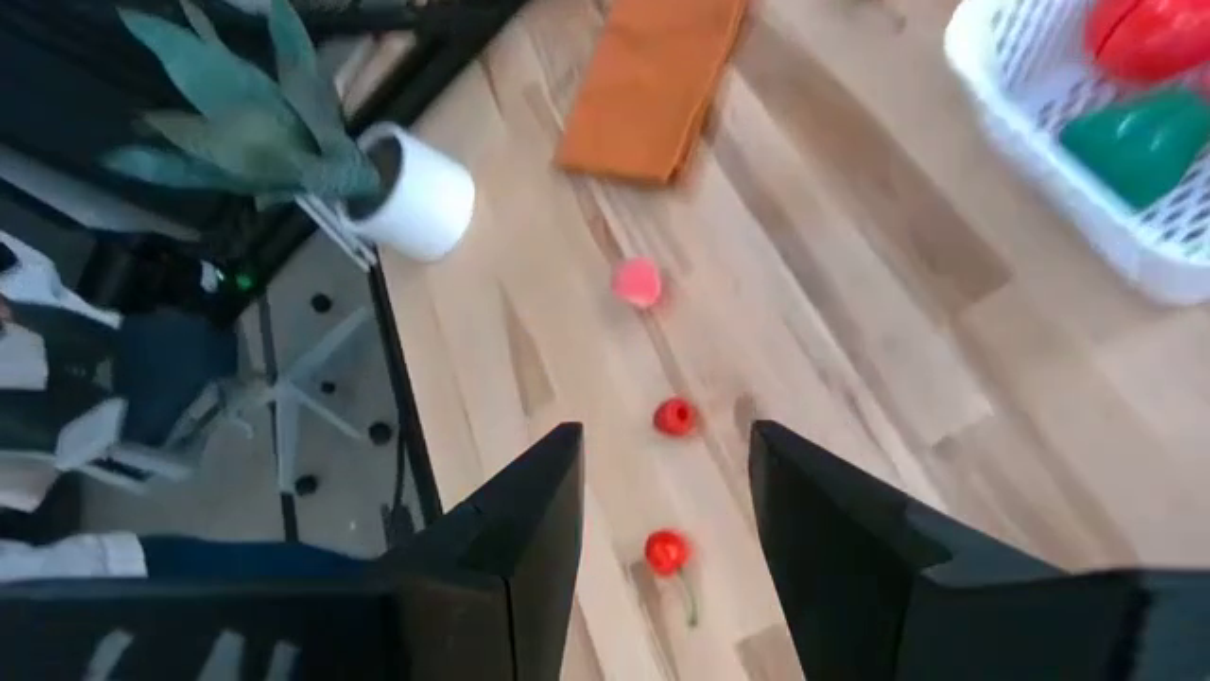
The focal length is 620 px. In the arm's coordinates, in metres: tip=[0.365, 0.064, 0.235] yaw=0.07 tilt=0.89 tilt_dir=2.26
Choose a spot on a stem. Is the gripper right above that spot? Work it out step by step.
Stem: at (691, 602)
Going straight down, the gripper lands at: (930, 511)
Error right in the image: about -0.132 m
Error up in the image: about -0.047 m
Image right, in the arm's axes = (cos(yaw), sin(yaw)) = (cos(0.07), sin(0.07)) = (0.998, 0.070)
Image up, in the arm's axes = (-sin(yaw), cos(yaw)) = (-0.070, 0.998)
Move = error right * image right + error up * image up = -0.132 * (0.998, 0.070) + (-0.047) * (-0.070, 0.998) = (-0.128, -0.056) m
New position = tip + move = (0.365, 0.064) + (-0.128, -0.056) = (0.237, 0.008) m
Length of the move = sqrt((-0.128)^2 + (-0.056)^2) = 0.140 m
Lined up (within 0.02 m)? 0.140 >= 0.02, so no
